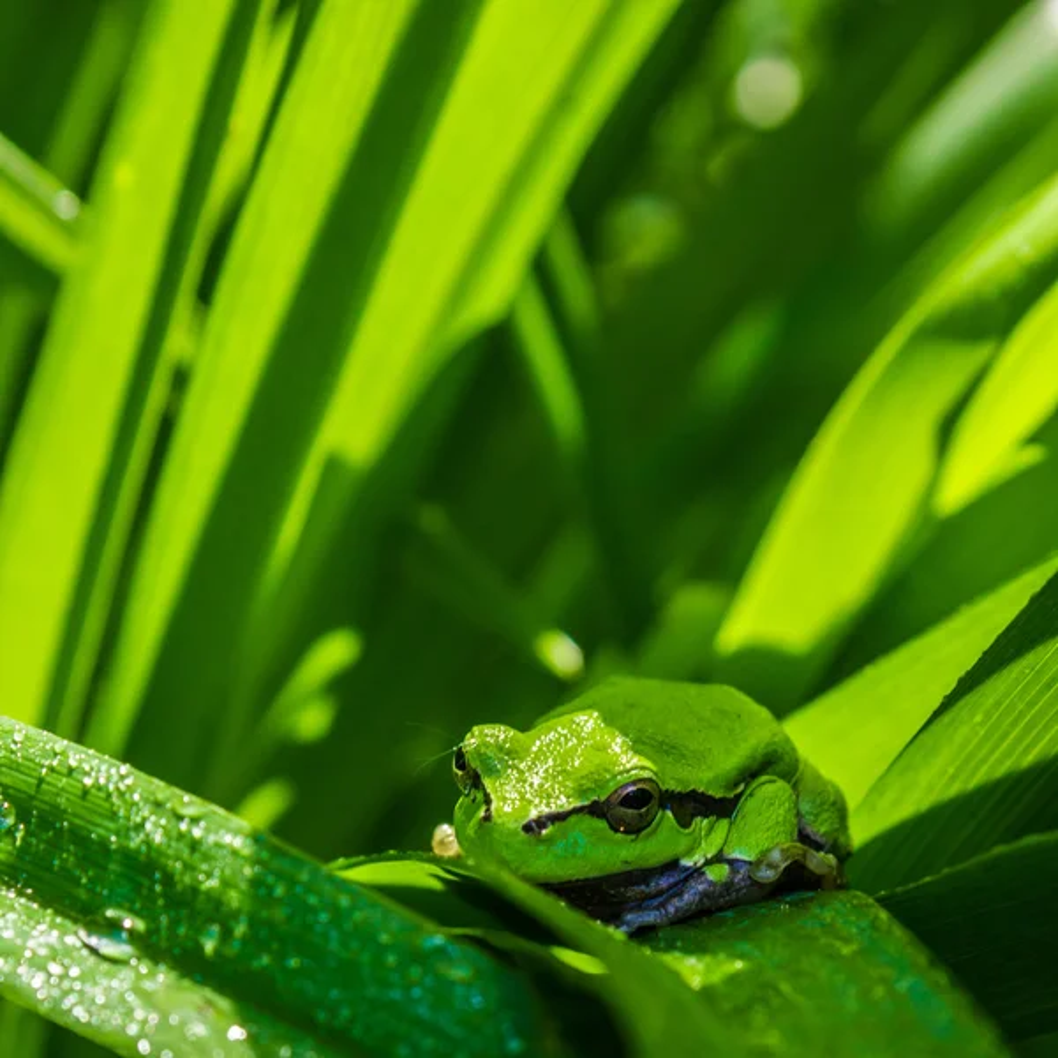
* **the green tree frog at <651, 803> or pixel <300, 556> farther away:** Pixel <300, 556>
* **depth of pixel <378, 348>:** 16.0 centimeters
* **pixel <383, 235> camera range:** 15.5 centimeters
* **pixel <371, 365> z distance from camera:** 16.1 centimeters
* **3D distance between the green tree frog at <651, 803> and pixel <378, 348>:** 5.1 centimeters
